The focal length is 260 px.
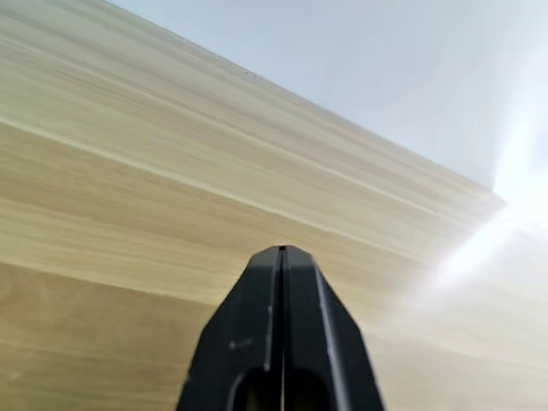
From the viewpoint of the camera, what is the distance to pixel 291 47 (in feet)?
1.70

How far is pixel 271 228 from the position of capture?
173 millimetres

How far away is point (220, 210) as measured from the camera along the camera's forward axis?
0.17 metres

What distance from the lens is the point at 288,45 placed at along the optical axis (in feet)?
1.69

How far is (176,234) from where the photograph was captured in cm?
13.7
